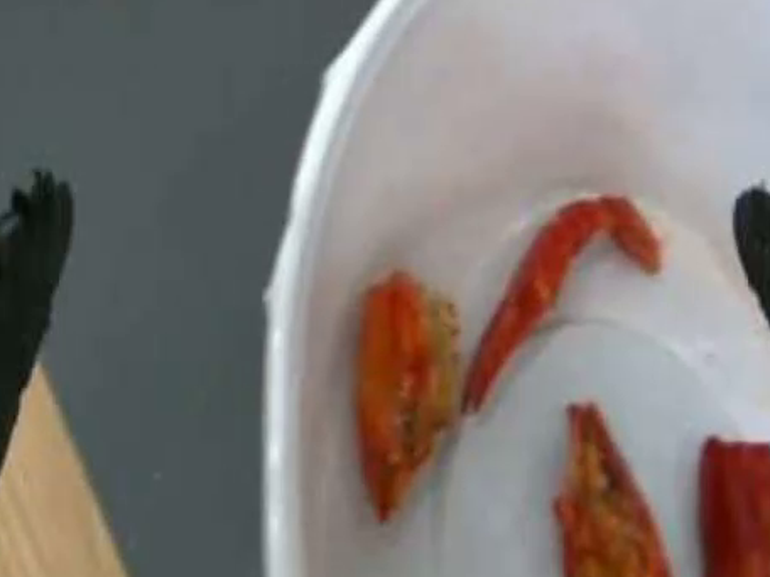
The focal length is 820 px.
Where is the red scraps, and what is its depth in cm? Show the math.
Pixel: (580, 415)
Opposite edges: (561, 542), (650, 515)
Size in pixels = √((650 - 561)² + (542 - 515)²) = 93 px
Physical size ≈ 2.7 cm
Distance from the camera = focal length · physical size / size in pixels = 820 · 2.7 / 93 = 23.8 cm
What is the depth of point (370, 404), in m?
0.23
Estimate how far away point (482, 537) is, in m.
0.24
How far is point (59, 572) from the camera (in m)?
0.22
